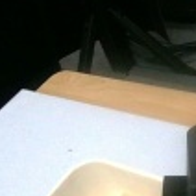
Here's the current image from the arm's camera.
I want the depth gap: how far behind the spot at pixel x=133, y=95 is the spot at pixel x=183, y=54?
I'd say 1.163 m.
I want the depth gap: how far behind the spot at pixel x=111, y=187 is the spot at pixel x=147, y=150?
I'd say 0.113 m.
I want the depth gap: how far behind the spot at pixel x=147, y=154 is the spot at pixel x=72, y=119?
I'd say 0.111 m.
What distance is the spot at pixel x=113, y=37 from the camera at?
It's roughly 1.693 m from the lens.
